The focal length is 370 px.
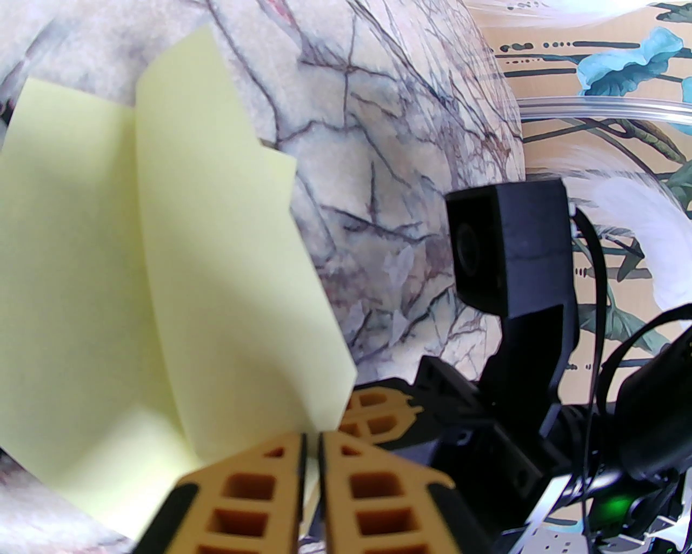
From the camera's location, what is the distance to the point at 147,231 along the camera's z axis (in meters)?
0.09

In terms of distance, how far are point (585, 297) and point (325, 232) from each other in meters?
0.67

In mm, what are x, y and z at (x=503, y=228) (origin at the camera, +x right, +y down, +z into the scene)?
(54, -11, 91)

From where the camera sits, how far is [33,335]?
70 millimetres

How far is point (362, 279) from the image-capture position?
17.6 cm

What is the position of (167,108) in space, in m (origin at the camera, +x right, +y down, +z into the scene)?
(-0.037, -0.039, 0.078)

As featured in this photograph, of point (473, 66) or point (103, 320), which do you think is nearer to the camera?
point (103, 320)

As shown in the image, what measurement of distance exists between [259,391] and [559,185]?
0.353 feet

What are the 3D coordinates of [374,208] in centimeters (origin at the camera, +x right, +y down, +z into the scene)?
(3.1, -2.9, 18.2)

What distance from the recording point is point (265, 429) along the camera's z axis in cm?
9.2

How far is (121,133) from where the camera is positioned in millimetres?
86

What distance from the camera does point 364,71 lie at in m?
0.17

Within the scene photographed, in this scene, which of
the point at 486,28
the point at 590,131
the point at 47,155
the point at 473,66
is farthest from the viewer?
the point at 590,131

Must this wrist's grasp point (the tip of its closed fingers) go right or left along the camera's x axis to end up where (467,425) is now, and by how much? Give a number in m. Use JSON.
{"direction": "right", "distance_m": 0.055}

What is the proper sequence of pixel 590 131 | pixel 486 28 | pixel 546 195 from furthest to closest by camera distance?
pixel 590 131 > pixel 486 28 > pixel 546 195

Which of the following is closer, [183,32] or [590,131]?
[183,32]

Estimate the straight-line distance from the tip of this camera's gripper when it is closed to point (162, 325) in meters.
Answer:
0.05

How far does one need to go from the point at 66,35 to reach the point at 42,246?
61 millimetres

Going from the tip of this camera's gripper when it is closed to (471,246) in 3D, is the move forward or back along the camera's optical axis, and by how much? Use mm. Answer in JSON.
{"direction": "forward", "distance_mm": 24}

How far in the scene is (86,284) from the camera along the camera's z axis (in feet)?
0.27

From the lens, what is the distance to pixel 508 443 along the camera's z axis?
0.09 meters

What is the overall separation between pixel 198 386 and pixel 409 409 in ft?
0.23

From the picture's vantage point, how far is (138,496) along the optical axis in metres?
0.09

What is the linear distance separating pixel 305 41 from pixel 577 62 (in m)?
0.62

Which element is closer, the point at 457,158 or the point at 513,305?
the point at 513,305

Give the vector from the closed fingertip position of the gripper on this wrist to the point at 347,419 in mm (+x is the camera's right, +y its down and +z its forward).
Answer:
(17, 6, 23)

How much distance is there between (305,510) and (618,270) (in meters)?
0.73
